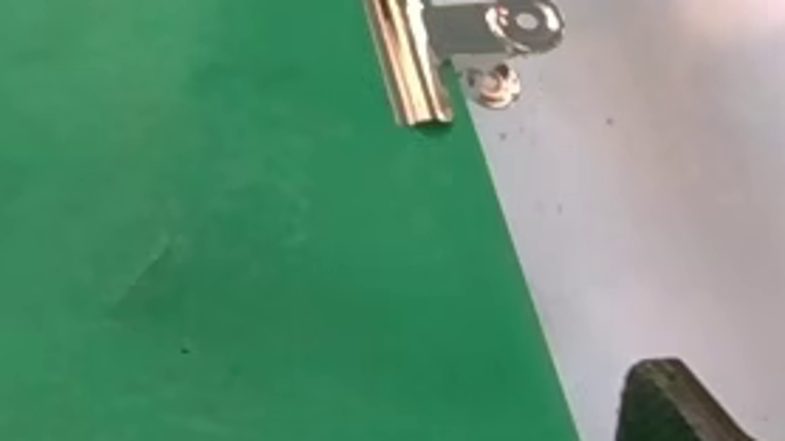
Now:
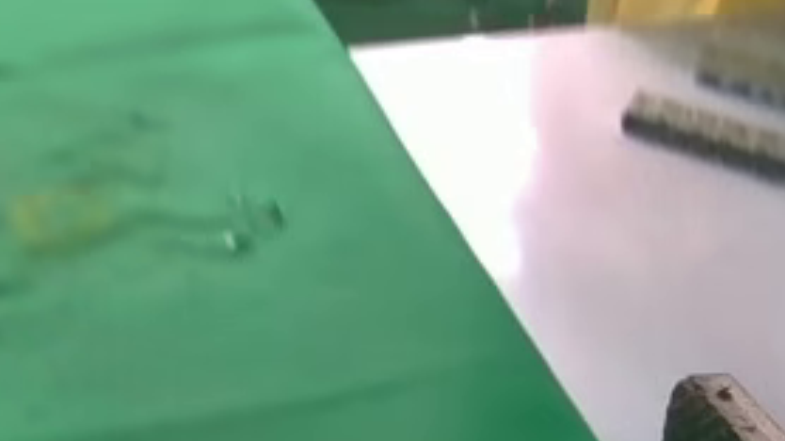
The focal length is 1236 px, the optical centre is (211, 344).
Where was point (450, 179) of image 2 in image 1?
out of view
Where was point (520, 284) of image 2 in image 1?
out of view
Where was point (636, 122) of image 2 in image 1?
out of view
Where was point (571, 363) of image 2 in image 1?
out of view
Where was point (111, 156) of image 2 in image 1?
out of view
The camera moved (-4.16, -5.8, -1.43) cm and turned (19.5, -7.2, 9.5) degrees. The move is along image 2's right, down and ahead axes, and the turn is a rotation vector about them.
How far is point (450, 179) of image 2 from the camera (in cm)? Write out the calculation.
Same point in image 1: out of view, so can't triangulate
Estimated depth ≈ 74.9 cm
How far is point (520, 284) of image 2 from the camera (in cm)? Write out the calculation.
Same point in image 1: out of view, so can't triangulate
Estimated depth ≈ 67.8 cm
